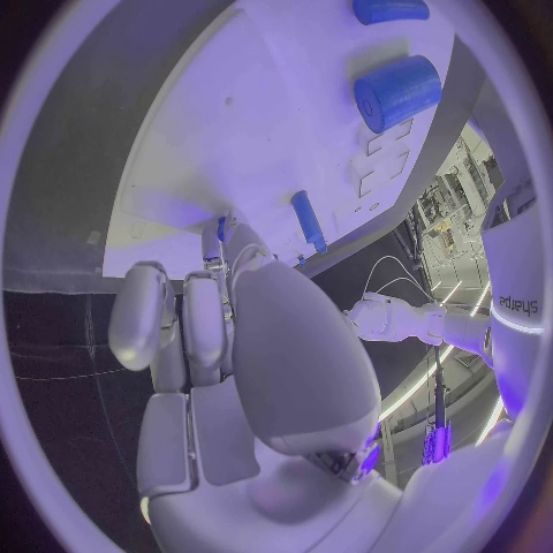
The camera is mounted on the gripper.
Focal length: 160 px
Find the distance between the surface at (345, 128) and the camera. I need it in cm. 9.5cm
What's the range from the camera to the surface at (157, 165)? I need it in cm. 7.4cm
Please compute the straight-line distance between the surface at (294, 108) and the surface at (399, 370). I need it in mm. 1137mm
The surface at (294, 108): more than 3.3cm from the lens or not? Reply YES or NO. YES
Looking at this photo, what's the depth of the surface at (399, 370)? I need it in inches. 27.5in
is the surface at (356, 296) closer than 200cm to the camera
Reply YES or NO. YES
